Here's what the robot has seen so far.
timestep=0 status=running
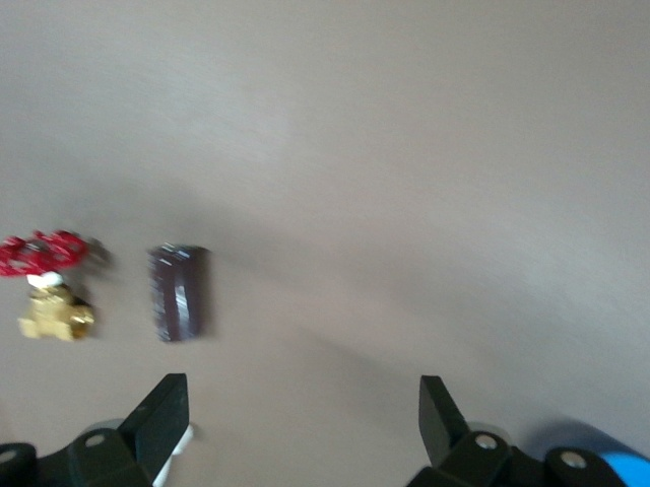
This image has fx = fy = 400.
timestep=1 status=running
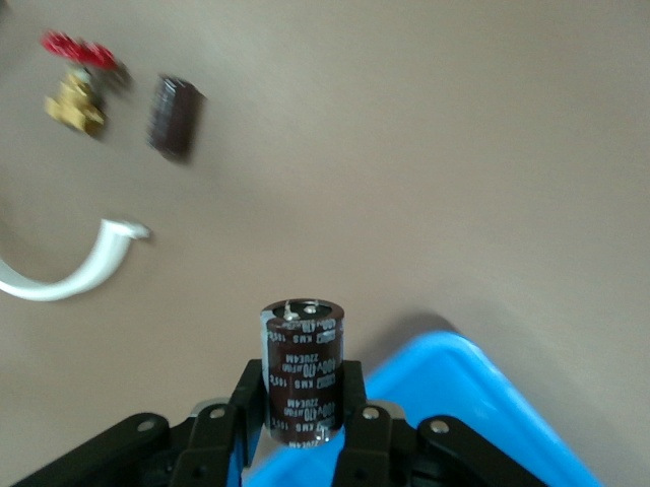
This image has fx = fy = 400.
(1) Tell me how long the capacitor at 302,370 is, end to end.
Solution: About 5.1 centimetres.
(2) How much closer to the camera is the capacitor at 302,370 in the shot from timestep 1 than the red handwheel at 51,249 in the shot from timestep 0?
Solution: 11.7 centimetres.
